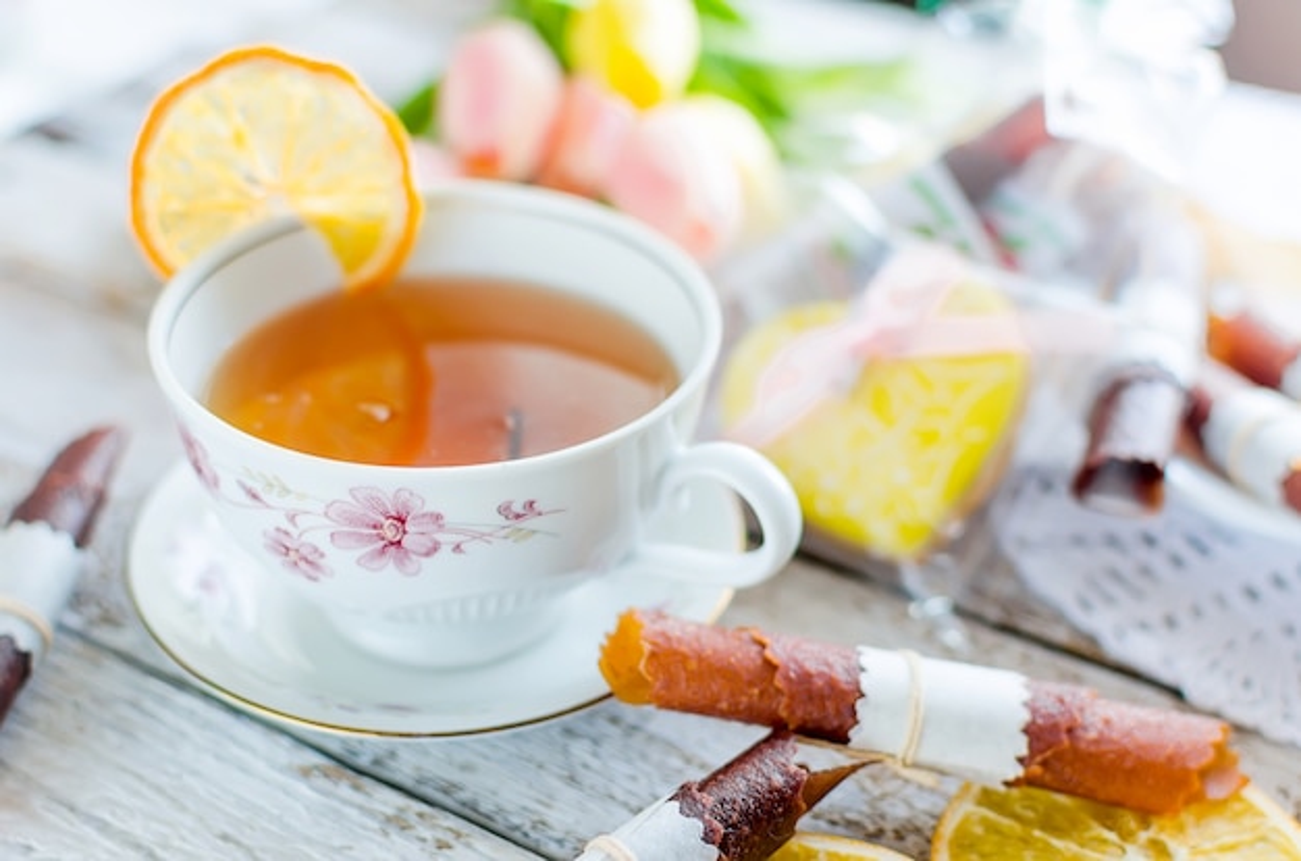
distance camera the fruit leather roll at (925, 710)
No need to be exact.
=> 35 centimetres.
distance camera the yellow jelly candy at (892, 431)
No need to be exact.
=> 43 centimetres.
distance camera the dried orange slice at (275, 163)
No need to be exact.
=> 39 centimetres.
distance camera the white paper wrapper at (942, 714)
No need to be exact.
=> 35 centimetres.
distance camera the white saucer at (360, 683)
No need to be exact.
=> 37 centimetres.
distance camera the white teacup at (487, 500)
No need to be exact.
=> 34 centimetres.
